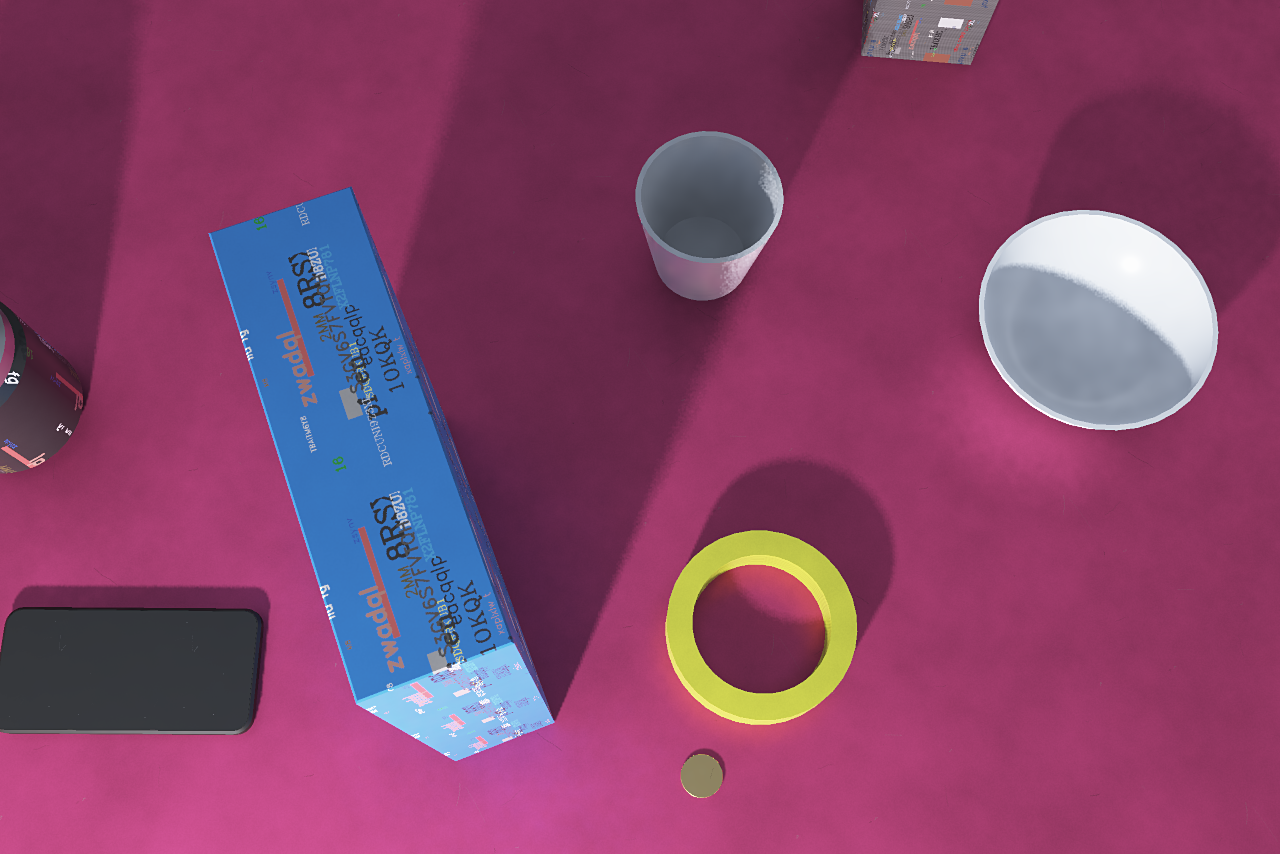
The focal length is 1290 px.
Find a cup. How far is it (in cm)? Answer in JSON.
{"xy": [707, 211], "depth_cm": 79.9}
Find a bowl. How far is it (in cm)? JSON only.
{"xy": [1098, 320], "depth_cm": 78.5}
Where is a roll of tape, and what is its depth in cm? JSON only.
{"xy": [798, 566], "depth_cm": 71.5}
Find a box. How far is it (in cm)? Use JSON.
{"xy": [377, 481], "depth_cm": 46.6}
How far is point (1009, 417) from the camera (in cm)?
76.9
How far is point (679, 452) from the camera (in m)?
0.760
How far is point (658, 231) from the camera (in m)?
0.785
